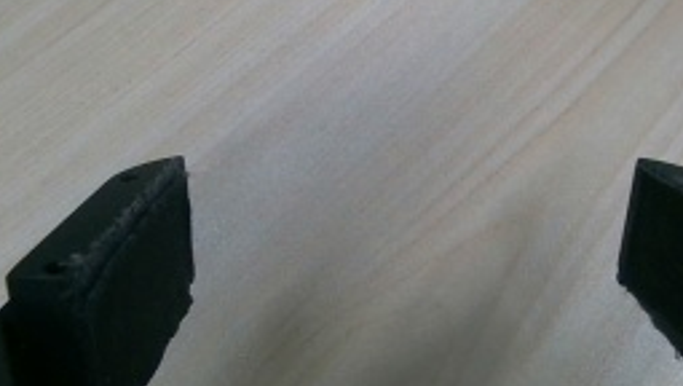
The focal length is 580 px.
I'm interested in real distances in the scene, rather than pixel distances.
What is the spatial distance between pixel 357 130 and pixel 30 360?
0.09 meters

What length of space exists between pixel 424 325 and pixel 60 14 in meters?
0.13

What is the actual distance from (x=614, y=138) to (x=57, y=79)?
145mm

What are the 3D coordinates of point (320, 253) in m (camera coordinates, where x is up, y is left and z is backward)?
(-0.014, 0.005, -0.137)

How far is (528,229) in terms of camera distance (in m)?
0.14

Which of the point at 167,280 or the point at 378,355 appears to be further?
the point at 378,355

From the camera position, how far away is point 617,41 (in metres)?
0.15

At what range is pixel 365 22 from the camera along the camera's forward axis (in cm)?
15.6

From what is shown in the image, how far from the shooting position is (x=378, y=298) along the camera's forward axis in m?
0.13

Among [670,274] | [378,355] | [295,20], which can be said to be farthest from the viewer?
[295,20]

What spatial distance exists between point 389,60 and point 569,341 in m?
0.08

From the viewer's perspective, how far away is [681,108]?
145mm

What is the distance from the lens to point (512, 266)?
134 mm

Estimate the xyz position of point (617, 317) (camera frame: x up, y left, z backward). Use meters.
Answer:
(-0.028, -0.062, -0.129)

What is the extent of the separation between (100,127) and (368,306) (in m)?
0.08

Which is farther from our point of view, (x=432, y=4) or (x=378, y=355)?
(x=432, y=4)

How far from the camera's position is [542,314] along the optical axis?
13.0 cm

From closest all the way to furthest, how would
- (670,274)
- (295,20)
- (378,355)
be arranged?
(670,274) < (378,355) < (295,20)

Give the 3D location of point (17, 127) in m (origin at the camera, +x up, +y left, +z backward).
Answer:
(0.017, 0.083, -0.150)

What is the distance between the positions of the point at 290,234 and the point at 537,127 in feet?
0.22

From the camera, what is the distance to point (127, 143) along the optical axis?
0.15 meters

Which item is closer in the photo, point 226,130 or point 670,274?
point 670,274

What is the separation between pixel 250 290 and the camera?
0.13 m
